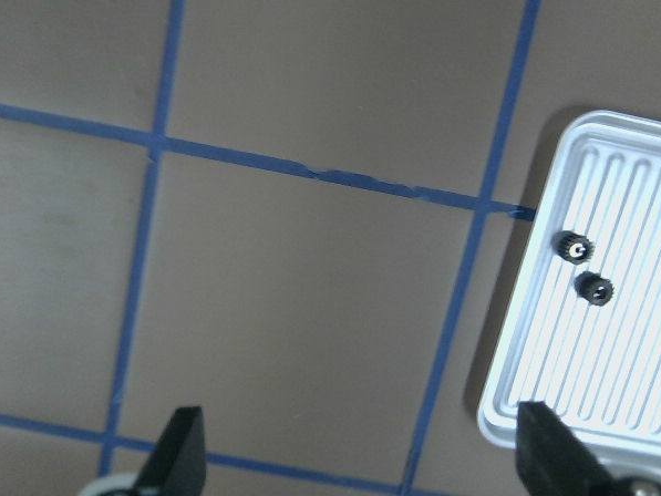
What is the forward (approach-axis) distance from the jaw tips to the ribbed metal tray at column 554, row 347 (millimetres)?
Close to 229mm.
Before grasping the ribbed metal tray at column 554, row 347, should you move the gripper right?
yes
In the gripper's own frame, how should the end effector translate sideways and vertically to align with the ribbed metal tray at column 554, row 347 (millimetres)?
Go 167mm right and 57mm down.
